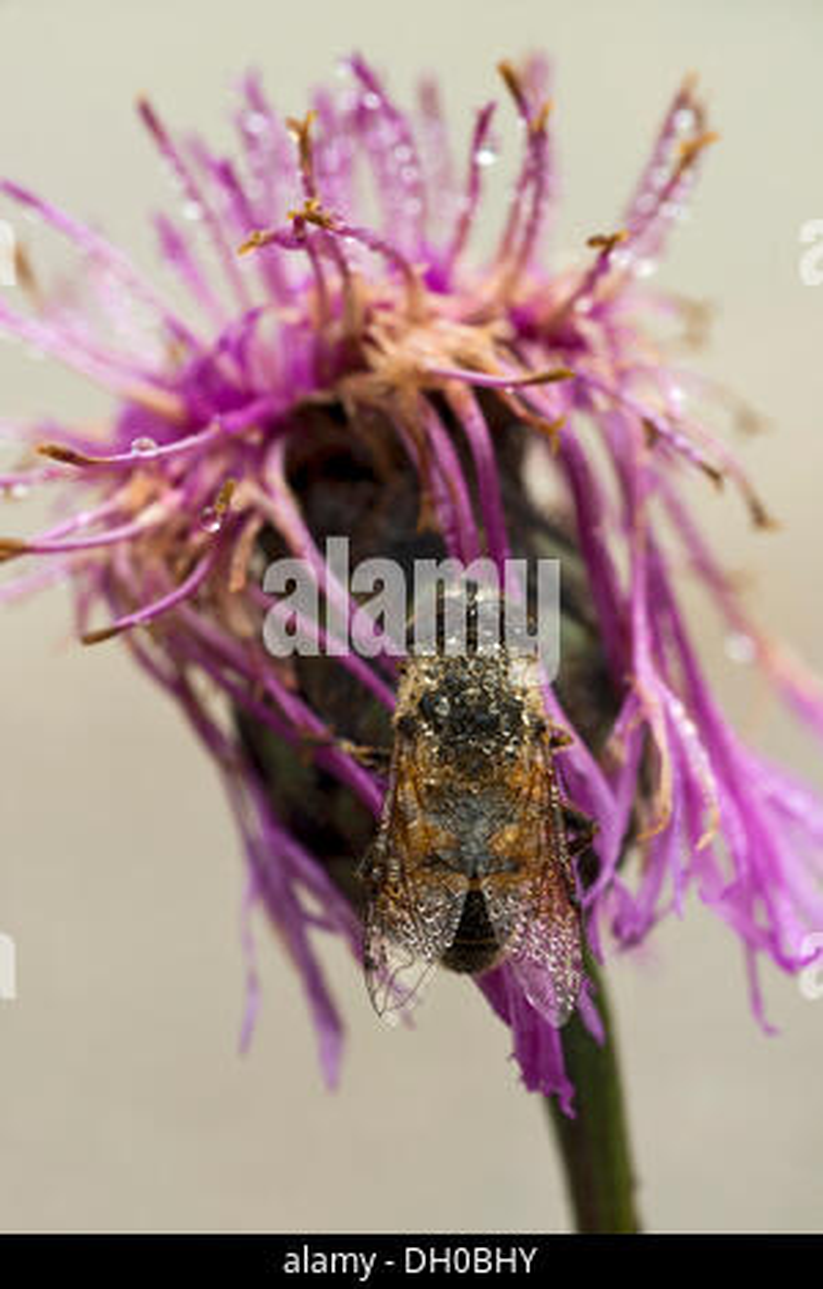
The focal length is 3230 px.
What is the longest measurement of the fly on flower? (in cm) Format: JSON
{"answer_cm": 1.2}

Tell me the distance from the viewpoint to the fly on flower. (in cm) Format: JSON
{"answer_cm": 9.9}

